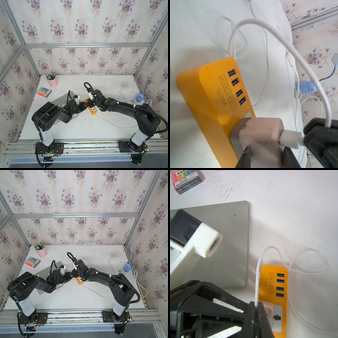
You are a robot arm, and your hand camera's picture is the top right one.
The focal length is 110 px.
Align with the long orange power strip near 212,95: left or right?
Left.
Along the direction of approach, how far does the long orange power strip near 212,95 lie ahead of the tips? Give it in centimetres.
1.5 centimetres.
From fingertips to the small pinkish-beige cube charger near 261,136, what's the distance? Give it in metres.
0.020 metres.
